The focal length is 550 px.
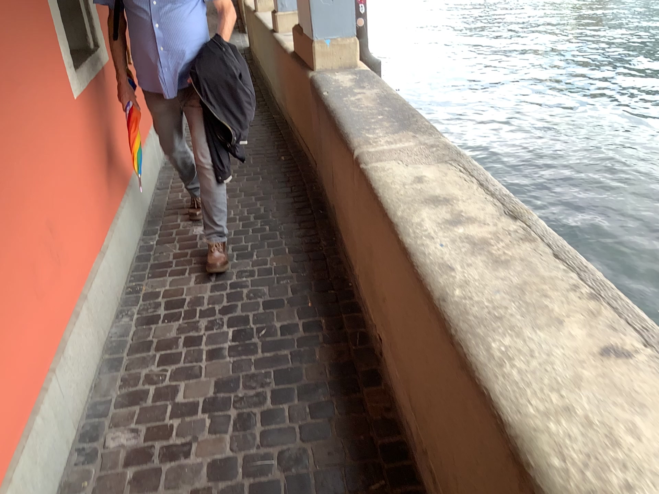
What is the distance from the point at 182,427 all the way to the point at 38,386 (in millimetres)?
467

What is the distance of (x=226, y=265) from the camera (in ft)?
9.06

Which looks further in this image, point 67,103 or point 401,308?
point 67,103

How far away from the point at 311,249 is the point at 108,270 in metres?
1.00

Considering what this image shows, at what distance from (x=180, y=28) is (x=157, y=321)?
131 centimetres

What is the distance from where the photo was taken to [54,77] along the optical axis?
2070 mm

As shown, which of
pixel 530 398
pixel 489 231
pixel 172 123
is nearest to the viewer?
pixel 530 398

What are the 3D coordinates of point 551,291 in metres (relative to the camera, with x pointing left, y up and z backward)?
(-0.53, -0.10, -1.27)

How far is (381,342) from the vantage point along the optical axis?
203 cm

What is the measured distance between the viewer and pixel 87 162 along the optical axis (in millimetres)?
2363

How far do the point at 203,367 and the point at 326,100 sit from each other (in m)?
1.58

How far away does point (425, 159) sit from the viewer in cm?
205

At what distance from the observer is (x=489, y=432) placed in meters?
1.00

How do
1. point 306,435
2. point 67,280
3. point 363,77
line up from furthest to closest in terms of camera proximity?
point 363,77, point 67,280, point 306,435

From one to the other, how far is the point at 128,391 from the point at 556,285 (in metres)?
1.51

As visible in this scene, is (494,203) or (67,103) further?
(67,103)

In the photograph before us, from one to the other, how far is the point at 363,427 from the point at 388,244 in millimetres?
604

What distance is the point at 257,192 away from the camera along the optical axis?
3594 millimetres

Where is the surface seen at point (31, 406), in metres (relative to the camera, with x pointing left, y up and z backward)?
(0.83, -0.45, -1.55)

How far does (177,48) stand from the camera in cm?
247

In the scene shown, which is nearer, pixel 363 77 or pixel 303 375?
pixel 303 375

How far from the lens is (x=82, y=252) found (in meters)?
2.16

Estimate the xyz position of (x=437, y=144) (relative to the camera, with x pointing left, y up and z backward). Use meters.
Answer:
(-0.45, 0.41, -2.19)
